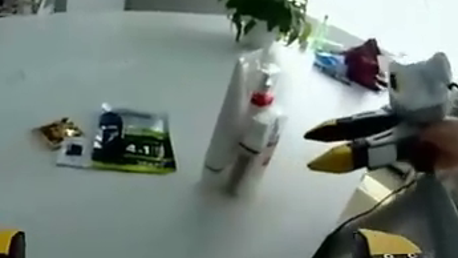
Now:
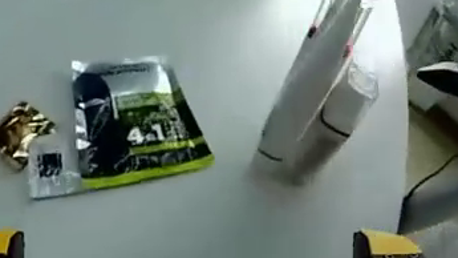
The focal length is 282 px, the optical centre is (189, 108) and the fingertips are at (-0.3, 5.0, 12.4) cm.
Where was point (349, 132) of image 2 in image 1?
[257, 150]
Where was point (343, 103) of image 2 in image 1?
[251, 129]
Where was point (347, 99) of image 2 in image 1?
[253, 126]
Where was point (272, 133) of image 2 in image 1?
[210, 150]
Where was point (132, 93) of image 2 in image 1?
[137, 127]
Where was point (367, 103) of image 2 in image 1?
[268, 129]
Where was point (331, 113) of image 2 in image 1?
[245, 138]
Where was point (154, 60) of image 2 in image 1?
[157, 113]
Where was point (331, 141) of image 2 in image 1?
[246, 157]
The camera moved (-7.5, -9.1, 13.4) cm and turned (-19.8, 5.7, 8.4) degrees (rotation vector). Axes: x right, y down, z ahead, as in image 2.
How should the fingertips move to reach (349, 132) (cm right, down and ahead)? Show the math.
Same point in image 1: (257, 150)
Lens distortion: too large to triangulate
Depth by eye: about 19.1 cm
Right of the camera: about 12.4 cm
Down from the camera: about 1.8 cm
From the fingertips = (right, down, depth) - fingertips = (12.4, 1.8, 19.1) - (-0.3, 5.0, 12.4) = (12.7, -3.2, 6.7) cm
Would closing now pinch that exact spot? no
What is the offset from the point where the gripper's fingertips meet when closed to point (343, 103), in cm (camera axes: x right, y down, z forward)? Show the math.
Same point in image 1: (251, 129)
Lens distortion: too large to triangulate
Depth by eye: about 17.9 cm
Right of the camera: about 11.0 cm
Down from the camera: about -0.4 cm
From the fingertips = (right, down, depth) - fingertips = (11.0, -0.4, 17.9) - (-0.3, 5.0, 12.4) = (11.3, -5.4, 5.5) cm
Would closing now pinch that exact spot? no
